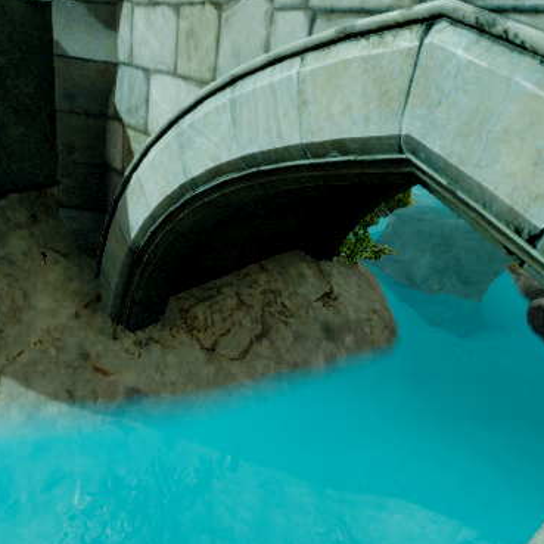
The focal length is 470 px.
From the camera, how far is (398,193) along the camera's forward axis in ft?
23.5

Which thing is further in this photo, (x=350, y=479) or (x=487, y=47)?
(x=350, y=479)

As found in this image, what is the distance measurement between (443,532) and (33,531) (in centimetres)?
448

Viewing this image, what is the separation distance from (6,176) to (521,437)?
26.5 feet

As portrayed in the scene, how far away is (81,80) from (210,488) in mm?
5004

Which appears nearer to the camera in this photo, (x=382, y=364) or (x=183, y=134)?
(x=183, y=134)

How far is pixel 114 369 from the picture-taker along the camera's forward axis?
6070 millimetres

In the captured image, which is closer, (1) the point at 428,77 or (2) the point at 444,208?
(1) the point at 428,77

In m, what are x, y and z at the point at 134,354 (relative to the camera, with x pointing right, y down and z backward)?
(-1.81, 1.06, -6.24)

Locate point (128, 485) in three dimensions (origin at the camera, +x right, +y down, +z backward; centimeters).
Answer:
(-162, 238, -548)

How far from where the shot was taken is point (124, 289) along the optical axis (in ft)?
19.4

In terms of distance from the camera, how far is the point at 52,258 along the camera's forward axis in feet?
20.6

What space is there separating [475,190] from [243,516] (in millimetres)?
4769

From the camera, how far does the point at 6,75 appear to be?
5298mm

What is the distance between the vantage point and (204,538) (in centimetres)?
538

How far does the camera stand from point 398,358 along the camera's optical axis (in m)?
7.94

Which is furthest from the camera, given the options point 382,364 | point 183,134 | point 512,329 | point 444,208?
point 444,208

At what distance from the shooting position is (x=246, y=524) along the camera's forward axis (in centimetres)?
558

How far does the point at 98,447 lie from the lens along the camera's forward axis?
18.3 ft

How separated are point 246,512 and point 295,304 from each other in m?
2.97

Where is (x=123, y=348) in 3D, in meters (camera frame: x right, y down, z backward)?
(-1.97, 0.98, -6.22)

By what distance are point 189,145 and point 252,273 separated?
369 centimetres

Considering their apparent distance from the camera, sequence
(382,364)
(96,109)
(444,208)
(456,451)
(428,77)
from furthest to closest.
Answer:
(444,208)
(382,364)
(456,451)
(96,109)
(428,77)
